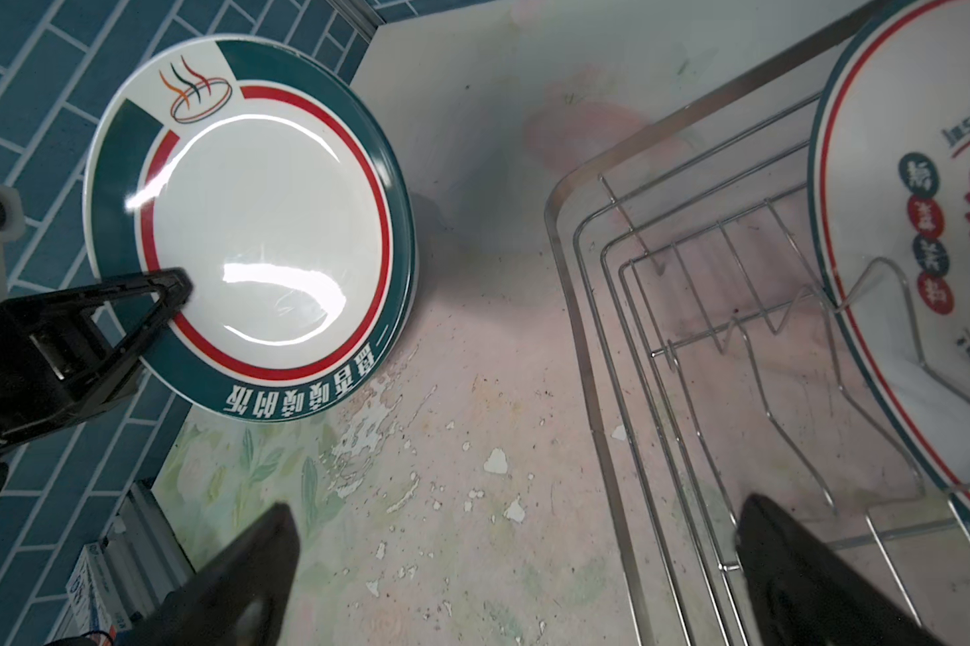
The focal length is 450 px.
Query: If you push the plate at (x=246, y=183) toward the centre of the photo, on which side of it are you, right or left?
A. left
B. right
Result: A.
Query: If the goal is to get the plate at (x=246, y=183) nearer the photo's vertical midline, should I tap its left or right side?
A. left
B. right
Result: A.
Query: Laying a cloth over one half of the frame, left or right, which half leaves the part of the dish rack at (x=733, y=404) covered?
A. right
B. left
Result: A.
